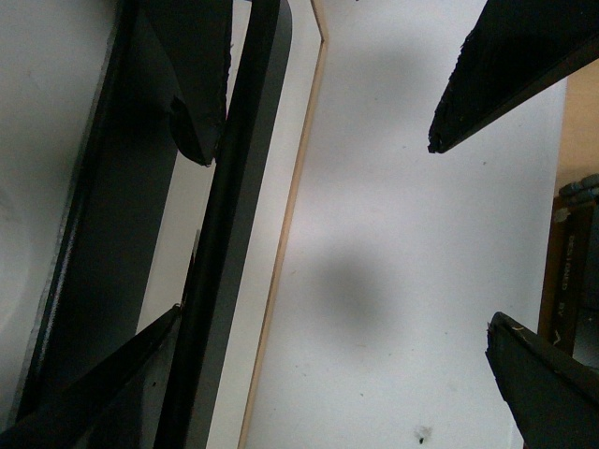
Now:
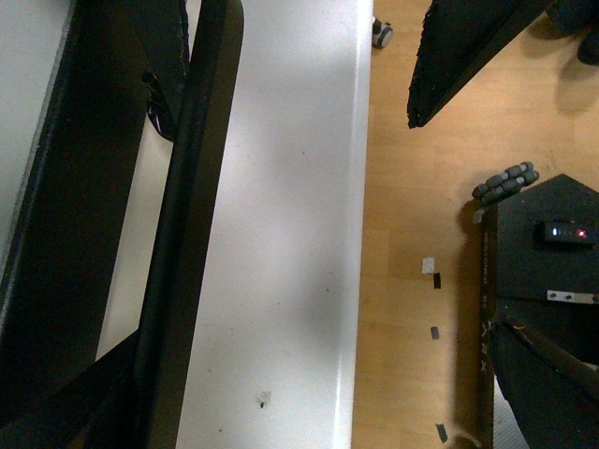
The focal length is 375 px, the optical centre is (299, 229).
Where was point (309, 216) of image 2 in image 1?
[486, 238]
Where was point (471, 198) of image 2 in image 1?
[556, 196]
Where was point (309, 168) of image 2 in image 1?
[488, 182]
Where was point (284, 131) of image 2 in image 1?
hidden
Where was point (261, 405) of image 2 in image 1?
[420, 441]
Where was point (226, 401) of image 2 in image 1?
[379, 431]
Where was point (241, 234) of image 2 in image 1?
[403, 250]
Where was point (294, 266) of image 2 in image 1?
[465, 292]
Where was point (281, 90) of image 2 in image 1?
hidden
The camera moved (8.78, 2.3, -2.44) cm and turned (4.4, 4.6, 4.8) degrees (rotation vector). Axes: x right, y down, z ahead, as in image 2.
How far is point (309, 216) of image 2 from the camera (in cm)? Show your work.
Match in image 1: (486, 238)
Lens distortion: small
Without the rotation = (486, 238) rotated by (-4.4, -4.6, -4.8) degrees = (452, 252)
Disparity in x = 452 − 309 = 143 px
Pixels from centre = 452 − 299 = 153 px
Depth = (focal length × move right − pixels from centre × move ahead) / disparity = (375 × 8.78 − 153 × (-2.44)) / 143 = (3292.5 − (-373.32)) / 143 = 3665.82 / 143 = 25.6 cm
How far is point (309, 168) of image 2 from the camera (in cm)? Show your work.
Match in image 1: (488, 182)
Lens distortion: small
Without the rotation = (488, 182) rotated by (-4.4, -4.6, -4.8) degrees = (447, 198)
Disparity in x = 447 − 309 = 138 px
Pixels from centre = 447 − 299 = 148 px
Depth = (focal length × move right − pixels from centre × move ahead) / disparity = (375 × 8.78 − 148 × (-2.44)) / 138 = (3292.5 − (-361.12)) / 138 = 3653.62 / 138 = 26.5 cm
